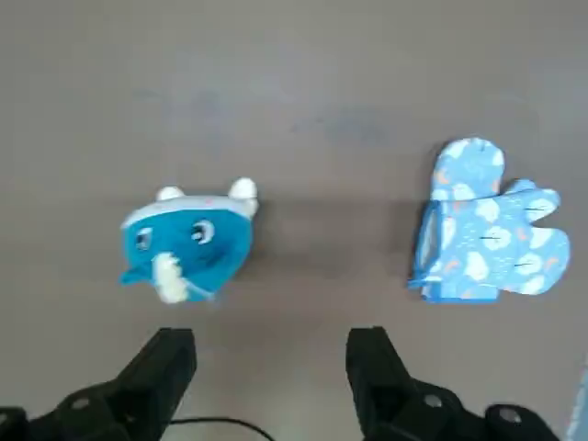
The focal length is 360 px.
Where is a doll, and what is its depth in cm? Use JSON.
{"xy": [187, 249], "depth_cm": 34.8}
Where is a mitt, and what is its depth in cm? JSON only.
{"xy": [482, 226], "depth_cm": 52.3}
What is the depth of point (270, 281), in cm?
55.7
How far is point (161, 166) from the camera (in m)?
0.500
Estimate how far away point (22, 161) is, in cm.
48.0
